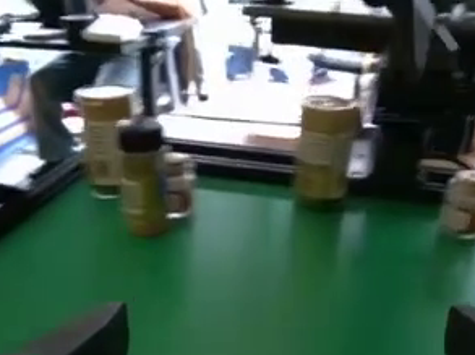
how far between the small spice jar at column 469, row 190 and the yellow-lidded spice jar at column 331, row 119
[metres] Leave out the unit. 0.146
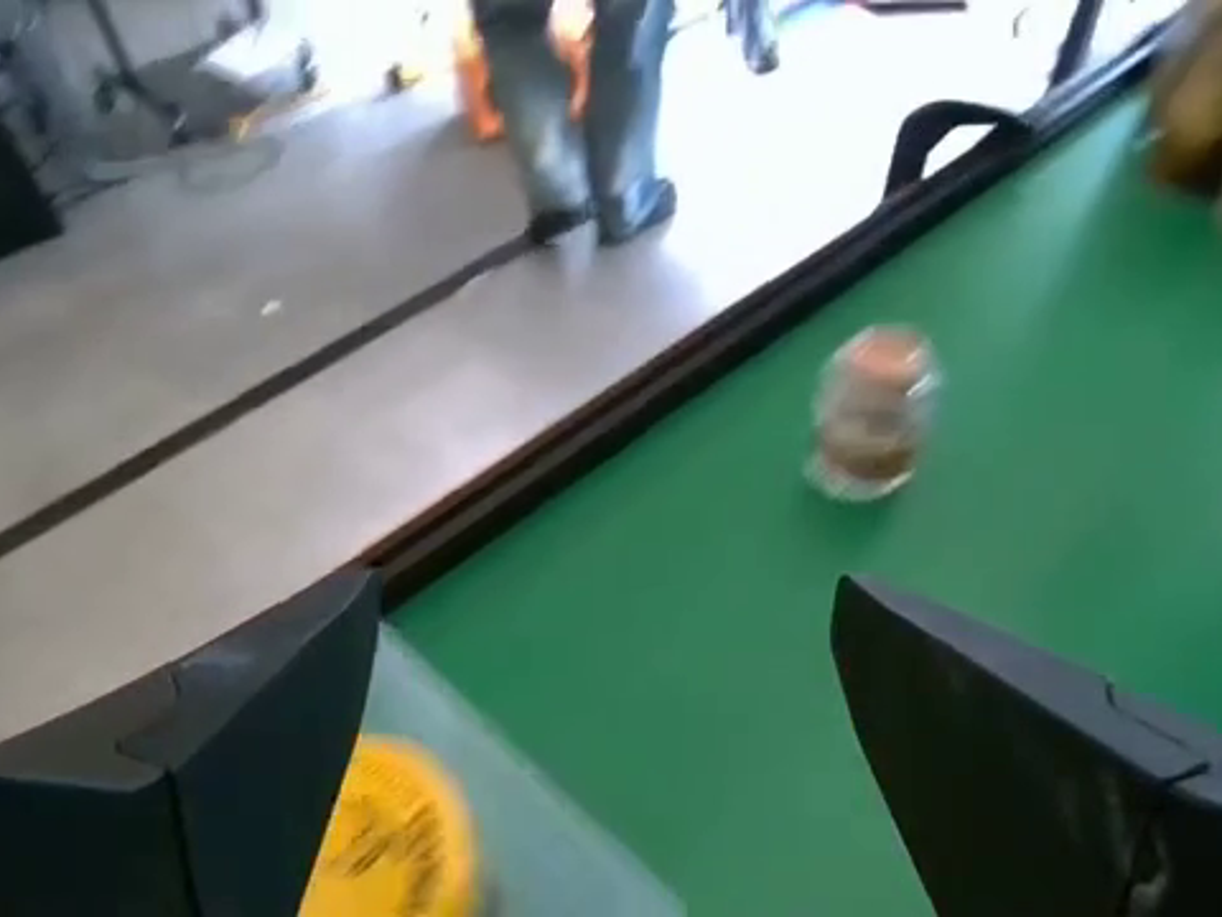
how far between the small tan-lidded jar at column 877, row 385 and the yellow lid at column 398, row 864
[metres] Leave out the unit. 0.238
